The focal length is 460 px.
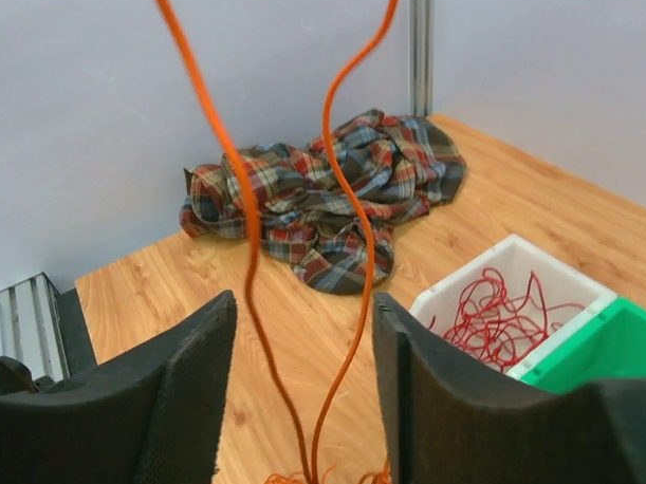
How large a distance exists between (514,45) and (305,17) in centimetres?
31.9

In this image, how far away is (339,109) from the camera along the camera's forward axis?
0.81 meters

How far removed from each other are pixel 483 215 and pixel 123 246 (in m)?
0.56

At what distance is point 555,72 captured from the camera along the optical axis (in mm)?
643

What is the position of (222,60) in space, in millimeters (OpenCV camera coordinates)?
(-146, -263, 659)

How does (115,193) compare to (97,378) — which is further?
(115,193)

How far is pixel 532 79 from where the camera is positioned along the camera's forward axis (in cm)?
67.8

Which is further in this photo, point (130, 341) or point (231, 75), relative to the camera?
point (231, 75)

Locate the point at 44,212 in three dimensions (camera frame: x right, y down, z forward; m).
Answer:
(-0.393, -0.041, 0.638)

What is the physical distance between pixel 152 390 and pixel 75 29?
2.021 ft

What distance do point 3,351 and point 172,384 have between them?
63.6 cm

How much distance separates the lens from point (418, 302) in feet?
1.48

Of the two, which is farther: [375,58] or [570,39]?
[375,58]

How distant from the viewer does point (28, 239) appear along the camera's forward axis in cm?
64.5

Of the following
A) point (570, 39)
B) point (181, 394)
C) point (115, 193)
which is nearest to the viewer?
point (181, 394)

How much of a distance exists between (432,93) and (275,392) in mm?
652

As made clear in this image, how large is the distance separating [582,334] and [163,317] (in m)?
0.47

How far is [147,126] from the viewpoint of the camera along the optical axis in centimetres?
65.1

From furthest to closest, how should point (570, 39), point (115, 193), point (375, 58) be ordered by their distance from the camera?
point (375, 58) > point (115, 193) > point (570, 39)

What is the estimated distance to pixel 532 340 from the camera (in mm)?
474

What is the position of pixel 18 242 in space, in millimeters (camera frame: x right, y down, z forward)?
(-432, 1, 640)

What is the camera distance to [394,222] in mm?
635

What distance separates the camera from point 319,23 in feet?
2.32
